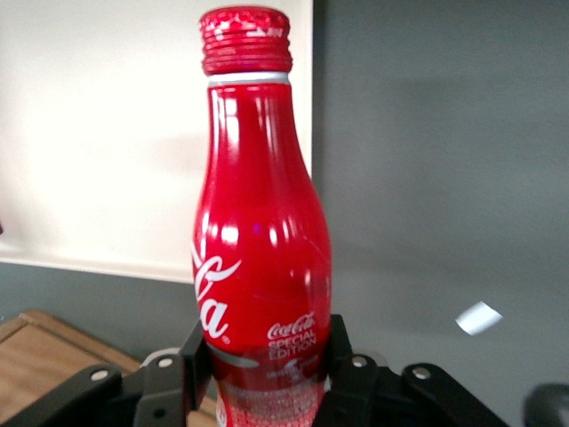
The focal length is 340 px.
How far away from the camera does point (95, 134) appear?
29.4 centimetres

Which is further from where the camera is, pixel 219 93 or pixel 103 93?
pixel 103 93

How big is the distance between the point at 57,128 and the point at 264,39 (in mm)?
281

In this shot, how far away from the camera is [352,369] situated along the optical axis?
0.102m

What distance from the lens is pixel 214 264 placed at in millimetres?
111

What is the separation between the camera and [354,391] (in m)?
0.087

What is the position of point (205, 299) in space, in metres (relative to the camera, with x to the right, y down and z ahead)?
(-0.028, 0.029, 0.117)

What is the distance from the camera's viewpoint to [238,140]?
0.103 metres

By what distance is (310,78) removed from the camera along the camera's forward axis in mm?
246

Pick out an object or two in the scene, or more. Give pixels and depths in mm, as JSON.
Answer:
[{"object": "bottle", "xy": [259, 241], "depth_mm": 106}]

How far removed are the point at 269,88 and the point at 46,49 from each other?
27.7 cm

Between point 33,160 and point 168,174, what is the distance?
136mm

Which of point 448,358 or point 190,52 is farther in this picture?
point 448,358

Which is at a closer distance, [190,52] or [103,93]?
[190,52]

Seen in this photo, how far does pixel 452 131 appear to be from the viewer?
0.788 feet

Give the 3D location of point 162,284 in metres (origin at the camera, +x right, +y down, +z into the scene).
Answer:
(-0.123, 0.069, 0.334)

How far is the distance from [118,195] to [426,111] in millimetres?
266

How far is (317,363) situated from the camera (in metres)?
0.129
